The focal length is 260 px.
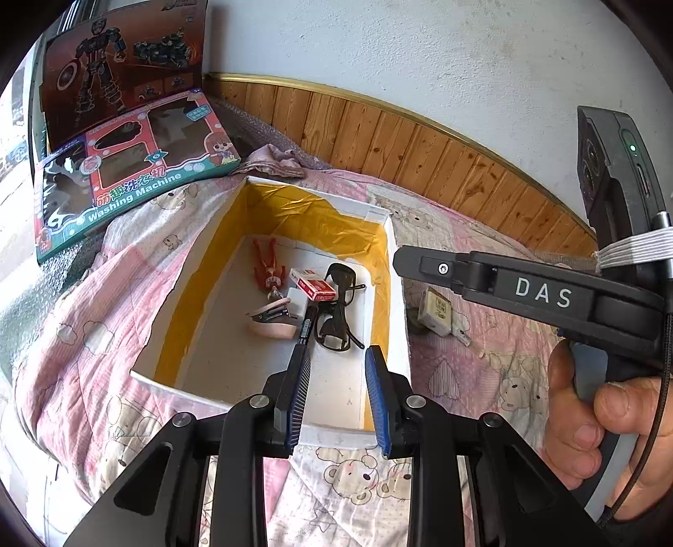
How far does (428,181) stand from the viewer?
644 mm

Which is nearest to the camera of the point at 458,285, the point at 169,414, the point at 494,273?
the point at 494,273

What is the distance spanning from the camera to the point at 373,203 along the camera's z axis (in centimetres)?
60.7

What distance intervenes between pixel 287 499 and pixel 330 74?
0.80 metres

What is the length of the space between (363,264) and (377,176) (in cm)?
35.4

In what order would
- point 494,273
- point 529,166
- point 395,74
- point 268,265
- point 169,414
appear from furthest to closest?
1. point 529,166
2. point 395,74
3. point 268,265
4. point 169,414
5. point 494,273

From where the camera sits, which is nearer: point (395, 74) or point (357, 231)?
point (357, 231)

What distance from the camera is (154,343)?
0.589 ft

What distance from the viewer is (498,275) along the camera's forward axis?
7.6 cm

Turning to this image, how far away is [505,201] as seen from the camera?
618 millimetres

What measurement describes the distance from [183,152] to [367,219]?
41.1 centimetres

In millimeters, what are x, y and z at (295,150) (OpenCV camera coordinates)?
(-109, -364, 623)

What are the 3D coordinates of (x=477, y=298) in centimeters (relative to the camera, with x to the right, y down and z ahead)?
(5.2, 0.5, 8.5)

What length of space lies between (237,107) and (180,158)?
10.81 inches

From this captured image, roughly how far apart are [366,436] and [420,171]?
2.143 ft

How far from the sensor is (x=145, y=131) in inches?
15.14

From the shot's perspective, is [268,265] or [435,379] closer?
[435,379]

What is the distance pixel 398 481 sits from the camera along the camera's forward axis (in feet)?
0.78

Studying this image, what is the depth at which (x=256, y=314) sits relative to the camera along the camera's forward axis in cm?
31.6

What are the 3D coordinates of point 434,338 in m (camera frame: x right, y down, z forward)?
(0.158, 0.086, 0.392)

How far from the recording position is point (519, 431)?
30.3 centimetres

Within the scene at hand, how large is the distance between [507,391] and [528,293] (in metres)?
0.42

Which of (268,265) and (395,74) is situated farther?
(395,74)
